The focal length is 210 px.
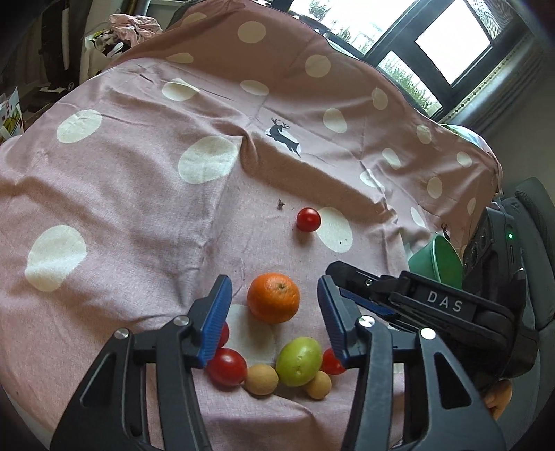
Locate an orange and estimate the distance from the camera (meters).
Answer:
(273, 297), 0.147 meters

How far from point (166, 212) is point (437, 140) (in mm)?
767

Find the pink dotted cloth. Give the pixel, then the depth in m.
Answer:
(138, 194), 0.170 m

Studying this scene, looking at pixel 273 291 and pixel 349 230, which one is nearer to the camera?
pixel 273 291

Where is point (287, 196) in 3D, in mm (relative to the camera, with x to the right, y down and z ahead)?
(12, -39, 268)

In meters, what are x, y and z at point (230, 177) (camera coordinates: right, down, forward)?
(-0.048, -0.050, 0.209)

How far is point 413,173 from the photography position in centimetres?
52.5

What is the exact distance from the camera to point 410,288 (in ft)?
0.300

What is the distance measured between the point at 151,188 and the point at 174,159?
46 millimetres

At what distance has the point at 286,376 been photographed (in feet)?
0.424

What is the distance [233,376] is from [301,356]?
5.2cm

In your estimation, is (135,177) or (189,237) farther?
(135,177)

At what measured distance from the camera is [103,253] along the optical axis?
0.129m

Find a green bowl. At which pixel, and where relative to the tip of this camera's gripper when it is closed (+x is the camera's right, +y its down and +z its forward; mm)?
(441,256), offset (312, 22, 187)

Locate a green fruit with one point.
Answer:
[298, 361]

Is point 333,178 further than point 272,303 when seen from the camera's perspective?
Yes

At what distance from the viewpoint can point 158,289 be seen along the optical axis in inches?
4.92

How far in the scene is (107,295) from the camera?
0.102 metres

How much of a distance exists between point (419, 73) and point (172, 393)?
1.520 metres

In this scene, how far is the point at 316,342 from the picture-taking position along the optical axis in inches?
6.11

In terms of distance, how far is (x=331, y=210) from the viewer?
0.298m
